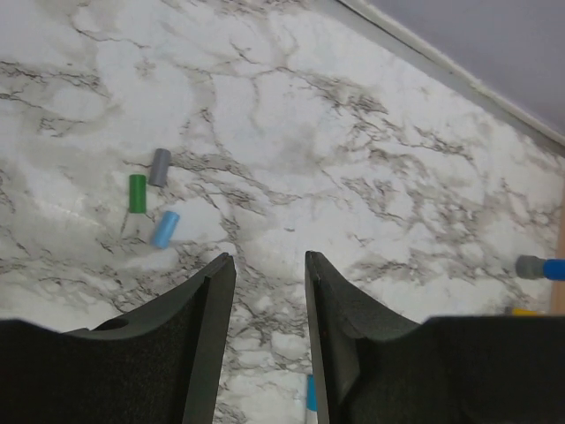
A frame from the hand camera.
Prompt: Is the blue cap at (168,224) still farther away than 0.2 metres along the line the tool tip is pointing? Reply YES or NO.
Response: NO

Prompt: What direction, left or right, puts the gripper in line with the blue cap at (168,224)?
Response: Left

